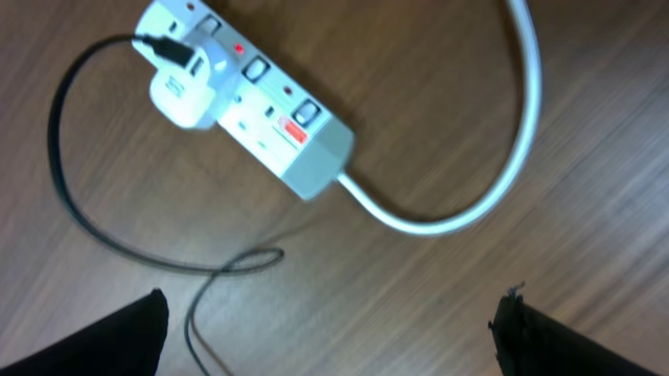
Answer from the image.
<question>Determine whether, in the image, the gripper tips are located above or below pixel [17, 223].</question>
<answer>below</answer>
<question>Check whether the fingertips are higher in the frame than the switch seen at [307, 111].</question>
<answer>no</answer>
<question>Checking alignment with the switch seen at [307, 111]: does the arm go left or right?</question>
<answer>left</answer>
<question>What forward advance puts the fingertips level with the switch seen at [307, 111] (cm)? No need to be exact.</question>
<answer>19</answer>
